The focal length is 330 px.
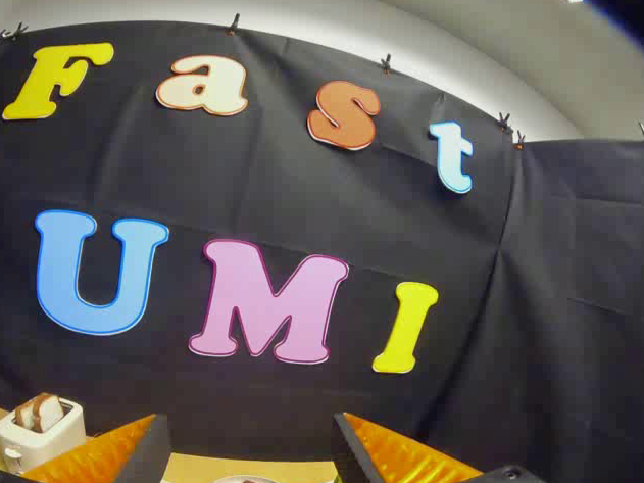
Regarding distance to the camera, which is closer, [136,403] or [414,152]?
[136,403]

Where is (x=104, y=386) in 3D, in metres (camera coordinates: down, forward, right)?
(0.393, 0.607, -0.515)

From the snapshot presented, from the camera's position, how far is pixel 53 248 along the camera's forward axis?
58.1cm

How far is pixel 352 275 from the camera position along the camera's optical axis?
0.805m

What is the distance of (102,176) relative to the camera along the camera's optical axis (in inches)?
24.53

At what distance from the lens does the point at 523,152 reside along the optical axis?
1.007m

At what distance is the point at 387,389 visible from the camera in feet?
2.755

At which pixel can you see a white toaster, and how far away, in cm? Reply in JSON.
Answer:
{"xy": [37, 442], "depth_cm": 31.2}

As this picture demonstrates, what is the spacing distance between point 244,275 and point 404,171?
51.4cm

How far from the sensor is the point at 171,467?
0.563 meters

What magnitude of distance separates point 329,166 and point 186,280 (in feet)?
1.474

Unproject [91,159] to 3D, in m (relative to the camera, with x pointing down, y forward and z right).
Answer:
(-0.239, 0.615, -0.507)

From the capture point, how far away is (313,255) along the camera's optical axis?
77.2 centimetres

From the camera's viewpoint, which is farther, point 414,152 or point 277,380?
point 414,152

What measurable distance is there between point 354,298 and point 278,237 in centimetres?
25.3

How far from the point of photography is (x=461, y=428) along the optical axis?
83.6 cm

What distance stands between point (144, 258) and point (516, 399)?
1142 millimetres
